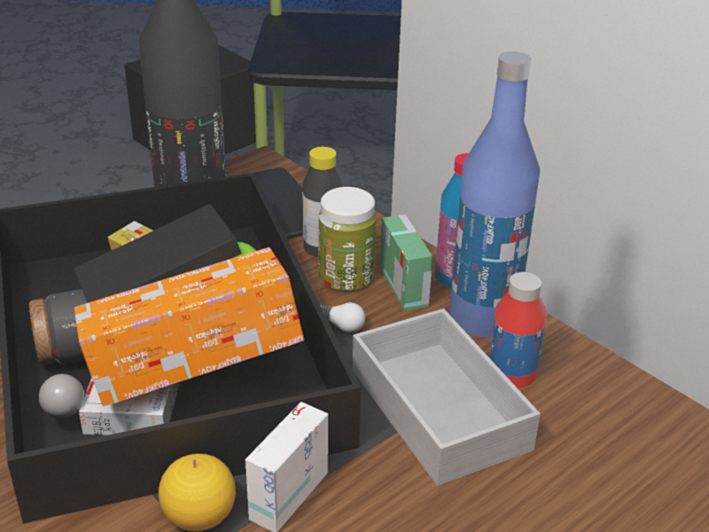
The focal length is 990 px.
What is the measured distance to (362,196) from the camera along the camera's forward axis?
3.557ft

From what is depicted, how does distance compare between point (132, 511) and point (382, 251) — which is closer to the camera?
point (132, 511)

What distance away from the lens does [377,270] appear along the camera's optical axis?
1.151m

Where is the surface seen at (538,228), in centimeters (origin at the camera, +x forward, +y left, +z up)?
(143.6, -26.8, 5.5)

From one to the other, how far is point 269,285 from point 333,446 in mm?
161

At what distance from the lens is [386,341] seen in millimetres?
1000

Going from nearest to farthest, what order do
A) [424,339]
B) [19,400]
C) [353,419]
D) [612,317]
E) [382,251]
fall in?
[353,419], [19,400], [424,339], [382,251], [612,317]

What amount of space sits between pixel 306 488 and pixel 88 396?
8.89 inches

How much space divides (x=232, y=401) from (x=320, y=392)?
0.427 feet

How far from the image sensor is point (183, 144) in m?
1.136

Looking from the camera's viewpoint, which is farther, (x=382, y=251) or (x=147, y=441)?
(x=382, y=251)

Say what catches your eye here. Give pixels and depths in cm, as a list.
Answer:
- bulb [346,316]: 103.4 cm
- box [159,255]: 99.4 cm

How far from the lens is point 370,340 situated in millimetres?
988

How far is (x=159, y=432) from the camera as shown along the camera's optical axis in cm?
82.6

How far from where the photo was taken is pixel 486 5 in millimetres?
1352

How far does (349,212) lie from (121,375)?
12.48 inches

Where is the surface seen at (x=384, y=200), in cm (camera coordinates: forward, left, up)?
(275.7, -8.3, 18.2)

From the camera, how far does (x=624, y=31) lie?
120.2 cm
